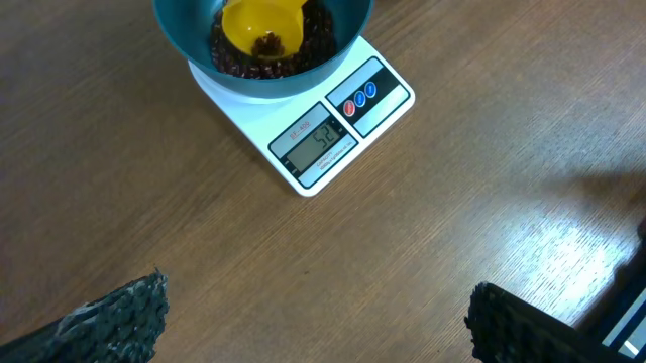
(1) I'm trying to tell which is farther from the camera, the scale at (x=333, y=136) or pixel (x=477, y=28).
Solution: pixel (x=477, y=28)
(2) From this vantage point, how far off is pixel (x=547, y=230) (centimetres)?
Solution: 31.6
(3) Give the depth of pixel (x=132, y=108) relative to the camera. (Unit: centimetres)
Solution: 33.4
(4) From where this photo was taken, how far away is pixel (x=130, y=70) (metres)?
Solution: 0.344
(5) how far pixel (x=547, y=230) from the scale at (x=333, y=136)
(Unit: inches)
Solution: 8.9
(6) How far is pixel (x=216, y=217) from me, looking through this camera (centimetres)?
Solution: 31.2
